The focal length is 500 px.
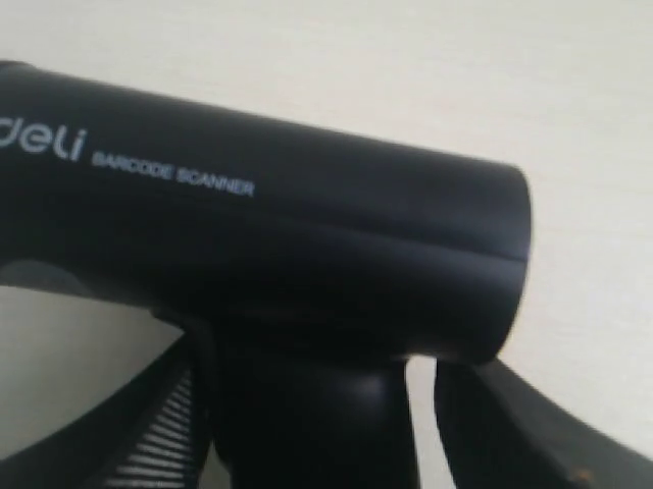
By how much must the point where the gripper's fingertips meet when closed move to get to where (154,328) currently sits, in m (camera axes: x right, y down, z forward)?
(-0.053, 0.001, 0.039)

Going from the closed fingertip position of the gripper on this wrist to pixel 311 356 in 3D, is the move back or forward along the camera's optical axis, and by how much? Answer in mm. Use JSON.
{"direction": "back", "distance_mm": 27}

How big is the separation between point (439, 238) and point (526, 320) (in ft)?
0.326

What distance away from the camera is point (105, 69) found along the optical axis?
18.0 cm

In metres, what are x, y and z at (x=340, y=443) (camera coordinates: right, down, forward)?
(0.003, 0.039, 0.090)

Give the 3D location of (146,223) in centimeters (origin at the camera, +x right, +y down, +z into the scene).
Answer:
(-2.6, 0.0, 7.4)

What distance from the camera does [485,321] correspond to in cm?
7.8

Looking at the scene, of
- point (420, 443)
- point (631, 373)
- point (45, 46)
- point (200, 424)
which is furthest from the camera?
point (45, 46)

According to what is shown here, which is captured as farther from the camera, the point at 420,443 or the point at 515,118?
the point at 515,118

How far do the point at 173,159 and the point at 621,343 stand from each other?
14.9 centimetres

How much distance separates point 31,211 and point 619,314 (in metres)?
0.163

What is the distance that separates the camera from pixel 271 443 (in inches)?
2.80

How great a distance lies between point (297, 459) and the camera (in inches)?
2.62

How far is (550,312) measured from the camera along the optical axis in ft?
0.525

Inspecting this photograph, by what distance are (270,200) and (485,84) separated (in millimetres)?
129

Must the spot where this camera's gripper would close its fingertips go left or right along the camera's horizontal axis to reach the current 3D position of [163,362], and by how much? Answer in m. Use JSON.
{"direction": "left", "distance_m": 0.032}

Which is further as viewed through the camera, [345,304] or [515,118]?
[515,118]

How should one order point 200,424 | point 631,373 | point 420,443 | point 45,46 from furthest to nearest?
point 45,46
point 631,373
point 200,424
point 420,443

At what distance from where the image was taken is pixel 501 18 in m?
0.182

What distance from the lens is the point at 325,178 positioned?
7.7 centimetres

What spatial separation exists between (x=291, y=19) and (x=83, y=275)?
13.6cm

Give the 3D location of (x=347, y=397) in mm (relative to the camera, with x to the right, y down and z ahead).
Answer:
(4, 29, 85)

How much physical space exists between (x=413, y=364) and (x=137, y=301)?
3.90 inches

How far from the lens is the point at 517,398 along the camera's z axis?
0.289 ft

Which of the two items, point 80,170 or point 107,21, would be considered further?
point 107,21

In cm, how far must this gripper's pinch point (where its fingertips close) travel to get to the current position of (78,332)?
8.8

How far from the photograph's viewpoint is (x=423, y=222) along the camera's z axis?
7.7 centimetres
